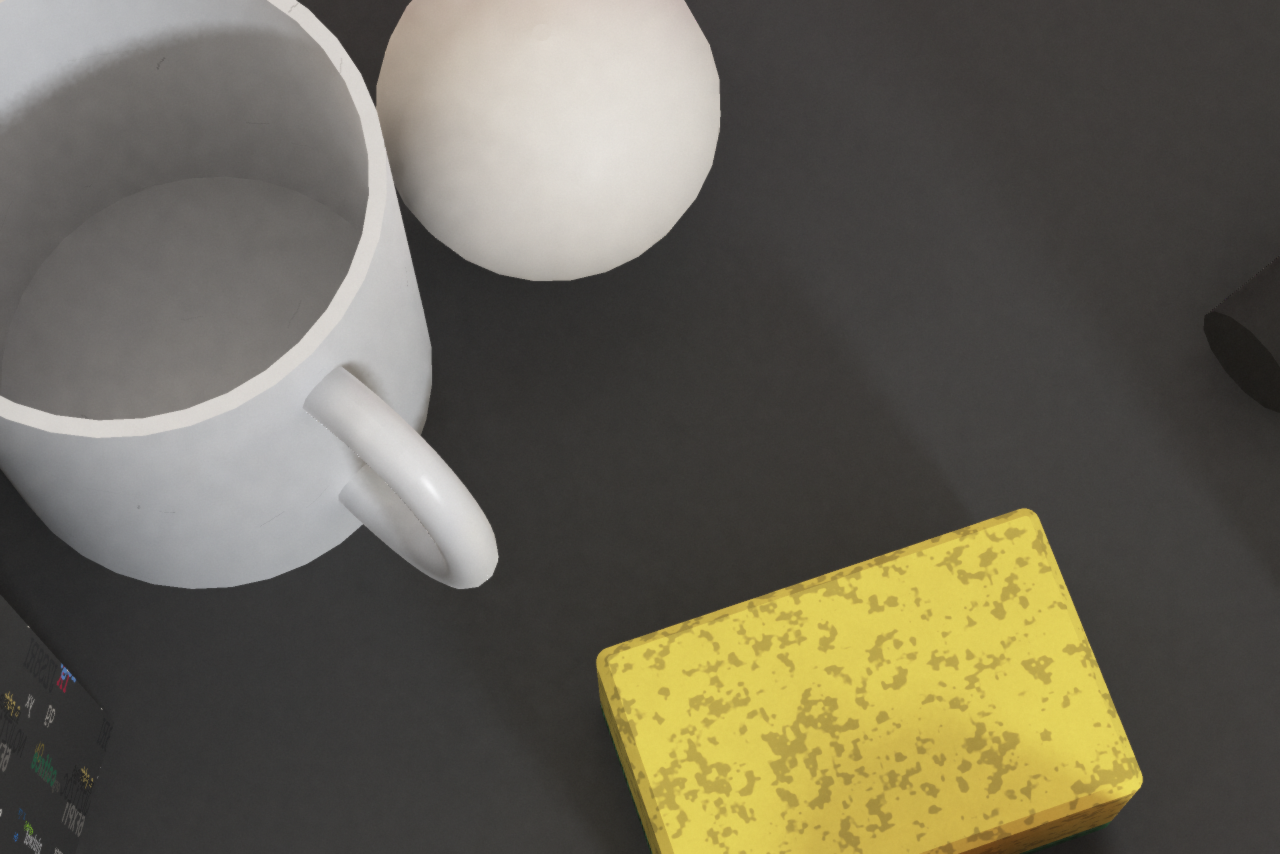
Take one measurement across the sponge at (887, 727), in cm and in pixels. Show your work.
True size ≈ 8.6 cm
Opposite edges: (637, 811), (1094, 658)
Size in pixels = √((1094 − 637)² + (811 − 658)²) = 482 px
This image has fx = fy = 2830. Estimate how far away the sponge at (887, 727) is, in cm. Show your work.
Distance = focal length × true size ÷ size in pixels = 2830 × 8.6 ÷ 482 = 50.5 cm
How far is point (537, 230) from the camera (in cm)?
52.7
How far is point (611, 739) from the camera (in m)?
0.542
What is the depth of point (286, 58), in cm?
50.7
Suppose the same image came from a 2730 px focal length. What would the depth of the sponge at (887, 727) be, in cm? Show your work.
Distance = focal length × true size ÷ size in pixels = 2730 × 8.6 ÷ 482 = 48.7 cm
